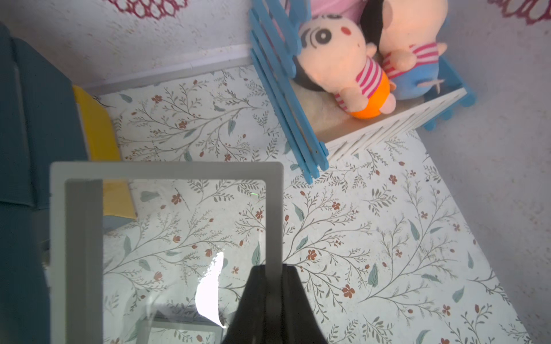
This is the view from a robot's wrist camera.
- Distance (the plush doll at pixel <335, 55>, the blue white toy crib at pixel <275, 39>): 9.4 cm
